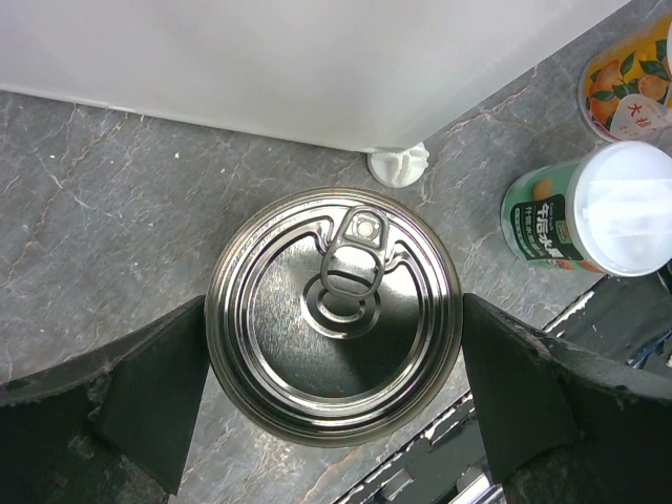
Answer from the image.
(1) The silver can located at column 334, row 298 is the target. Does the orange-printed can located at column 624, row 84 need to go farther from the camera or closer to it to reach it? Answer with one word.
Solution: closer
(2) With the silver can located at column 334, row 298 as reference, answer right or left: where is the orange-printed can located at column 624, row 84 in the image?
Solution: right
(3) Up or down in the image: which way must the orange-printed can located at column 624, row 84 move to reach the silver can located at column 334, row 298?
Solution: down
